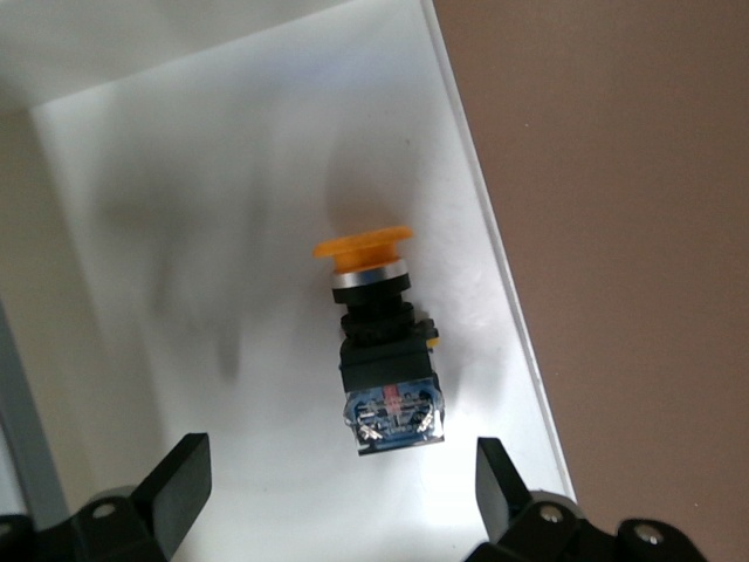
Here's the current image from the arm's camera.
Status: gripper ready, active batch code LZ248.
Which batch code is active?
LZ248
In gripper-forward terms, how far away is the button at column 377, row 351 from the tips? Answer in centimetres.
0.5
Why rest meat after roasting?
Resting helps the meat hold on to its juices when it is sliced.
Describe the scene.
A push-button switch with an orange cap, a black body and a clear bluish base lies on a shiny white surface that looks like the inside of a tray or box. Two black gripper fingers reach in from the bottom corners. A plain brown surface fills the right side.
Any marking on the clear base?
Yes, there is a reddish patch near the middle of the clear bluish section.
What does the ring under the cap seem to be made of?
Silvery metal
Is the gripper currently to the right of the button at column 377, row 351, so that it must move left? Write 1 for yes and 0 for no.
0
